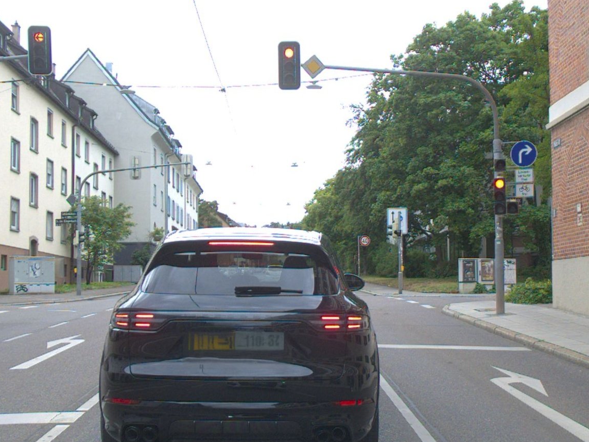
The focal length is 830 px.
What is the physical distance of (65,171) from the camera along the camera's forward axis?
2068 inches

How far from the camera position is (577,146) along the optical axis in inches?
726

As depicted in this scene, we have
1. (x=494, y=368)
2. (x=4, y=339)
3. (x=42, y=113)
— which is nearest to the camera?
(x=494, y=368)

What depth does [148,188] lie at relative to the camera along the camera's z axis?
68484 mm

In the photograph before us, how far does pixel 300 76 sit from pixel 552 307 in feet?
26.3

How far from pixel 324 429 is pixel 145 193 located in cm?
6397

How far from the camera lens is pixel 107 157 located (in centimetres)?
6582

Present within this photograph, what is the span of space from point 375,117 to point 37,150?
18935 mm

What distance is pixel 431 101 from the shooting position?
135ft

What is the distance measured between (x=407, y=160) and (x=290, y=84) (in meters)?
25.2

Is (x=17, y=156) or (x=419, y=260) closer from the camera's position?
(x=17, y=156)

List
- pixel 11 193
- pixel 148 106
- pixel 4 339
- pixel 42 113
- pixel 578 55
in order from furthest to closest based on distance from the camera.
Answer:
pixel 148 106 → pixel 42 113 → pixel 11 193 → pixel 578 55 → pixel 4 339

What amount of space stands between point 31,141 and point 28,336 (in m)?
30.9

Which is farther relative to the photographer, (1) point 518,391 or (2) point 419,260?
(2) point 419,260

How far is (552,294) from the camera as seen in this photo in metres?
22.6

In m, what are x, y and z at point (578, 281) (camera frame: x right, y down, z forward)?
(6.28, 1.27, 18.31)

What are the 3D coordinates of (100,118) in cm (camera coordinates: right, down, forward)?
(-1597, -806, 6883)

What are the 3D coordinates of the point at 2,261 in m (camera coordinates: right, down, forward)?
(-14.13, 1.89, 40.37)

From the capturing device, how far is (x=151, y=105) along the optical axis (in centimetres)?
7067

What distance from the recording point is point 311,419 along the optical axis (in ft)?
17.1

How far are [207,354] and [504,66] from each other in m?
39.4

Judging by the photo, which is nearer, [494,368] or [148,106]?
[494,368]

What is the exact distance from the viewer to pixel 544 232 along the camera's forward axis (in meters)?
45.8
